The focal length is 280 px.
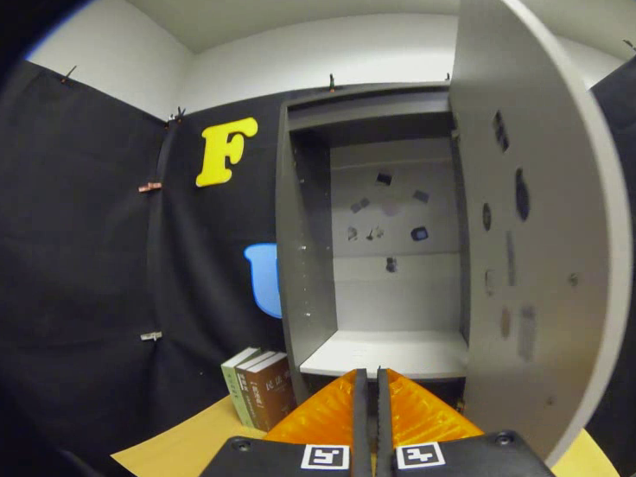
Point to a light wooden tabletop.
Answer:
[191,445]

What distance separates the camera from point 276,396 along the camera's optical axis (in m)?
0.643

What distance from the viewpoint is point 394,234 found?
0.725 metres

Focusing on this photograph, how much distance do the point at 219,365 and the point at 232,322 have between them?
0.846 ft

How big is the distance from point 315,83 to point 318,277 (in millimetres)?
877

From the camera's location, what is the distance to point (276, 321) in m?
0.921

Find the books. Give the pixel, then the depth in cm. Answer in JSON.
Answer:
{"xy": [261, 389], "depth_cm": 60.0}

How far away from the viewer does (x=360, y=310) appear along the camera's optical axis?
0.745 metres

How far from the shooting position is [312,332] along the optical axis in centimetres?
59.7

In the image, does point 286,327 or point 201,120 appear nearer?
point 286,327

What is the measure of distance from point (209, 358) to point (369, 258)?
812 mm

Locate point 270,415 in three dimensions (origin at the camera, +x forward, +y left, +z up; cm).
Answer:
(60.4, 15.1, -52.5)

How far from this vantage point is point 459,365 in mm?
422

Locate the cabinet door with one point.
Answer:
[541,220]

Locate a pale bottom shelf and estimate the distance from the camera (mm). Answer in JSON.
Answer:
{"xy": [390, 354], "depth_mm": 538}

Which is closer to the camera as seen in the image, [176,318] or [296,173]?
[296,173]

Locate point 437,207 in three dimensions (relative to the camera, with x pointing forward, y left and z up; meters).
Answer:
(0.686, -0.308, 0.095)

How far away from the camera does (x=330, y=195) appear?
2.591 ft

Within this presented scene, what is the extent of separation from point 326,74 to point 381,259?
0.882 meters

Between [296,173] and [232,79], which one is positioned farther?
[232,79]

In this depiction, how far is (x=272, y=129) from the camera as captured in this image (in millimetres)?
944
